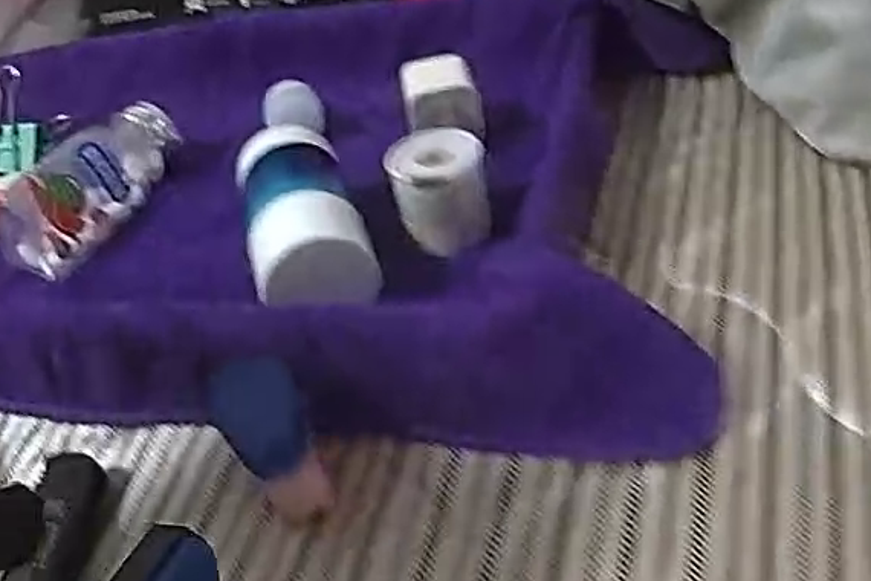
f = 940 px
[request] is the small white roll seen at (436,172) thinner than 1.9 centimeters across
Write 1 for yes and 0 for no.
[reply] 0
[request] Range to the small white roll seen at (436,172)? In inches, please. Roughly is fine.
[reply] about 11 inches
